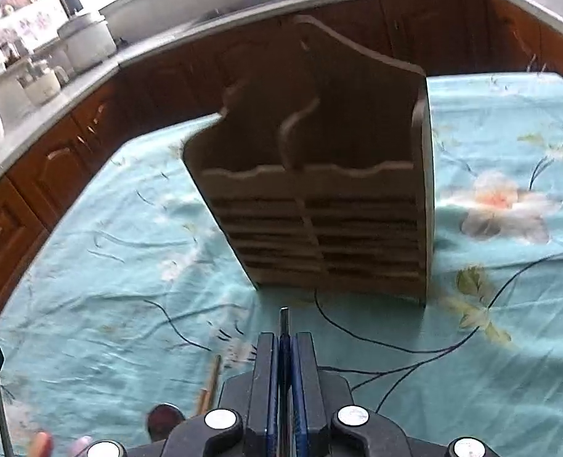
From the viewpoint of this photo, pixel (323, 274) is 24.8 cm away.
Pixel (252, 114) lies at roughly 23.9 cm from the camera.
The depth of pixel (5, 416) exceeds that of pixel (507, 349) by 6.5 cm.
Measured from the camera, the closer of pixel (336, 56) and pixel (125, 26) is pixel (336, 56).
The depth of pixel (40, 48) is 136.8 cm.
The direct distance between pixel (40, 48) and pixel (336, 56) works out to 180.5 cm.
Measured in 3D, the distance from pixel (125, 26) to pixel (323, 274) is 194.4 cm.
